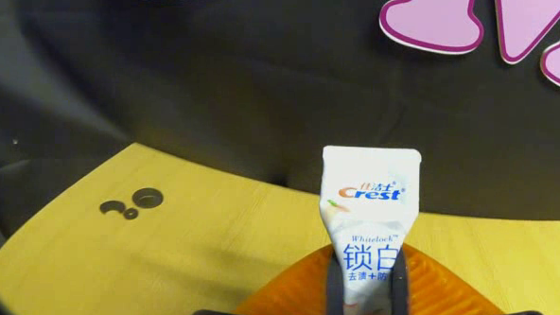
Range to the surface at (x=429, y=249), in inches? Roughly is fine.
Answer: 16 in
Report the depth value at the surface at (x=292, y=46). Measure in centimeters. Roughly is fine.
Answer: 33 cm
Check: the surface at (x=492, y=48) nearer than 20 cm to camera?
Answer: No
